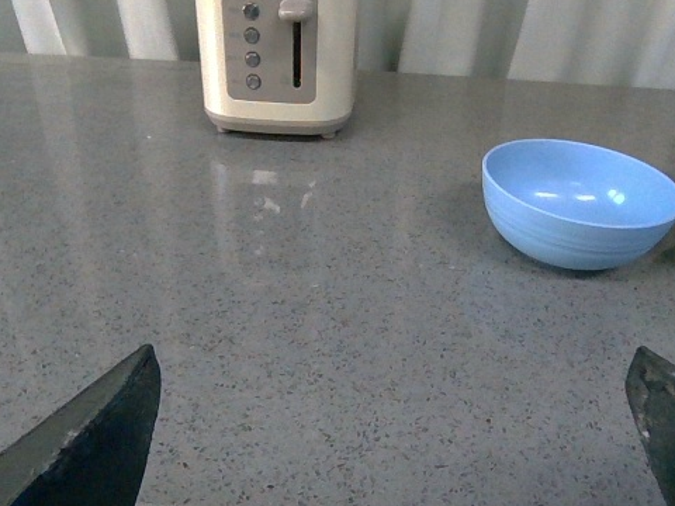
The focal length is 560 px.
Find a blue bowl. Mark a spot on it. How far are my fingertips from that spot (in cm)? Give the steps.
Where the fingertips would meet: at (385, 366), depth ≈ 10.2 cm
Blue bowl: at (581, 205), depth ≈ 43.6 cm
Forward = object depth - fingertip depth = 43.6 - 10.2 = 33.4 cm
Right of the fingertips ≈ 18.3 cm
Down from the fingertips ≈ -5.5 cm
Distance = √(forward² + right² + down²) = √(33.4² + 18.3² + (-5.5)²) = 38.5 cm
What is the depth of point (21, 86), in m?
0.69
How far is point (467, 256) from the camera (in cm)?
40.1
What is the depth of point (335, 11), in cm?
49.2
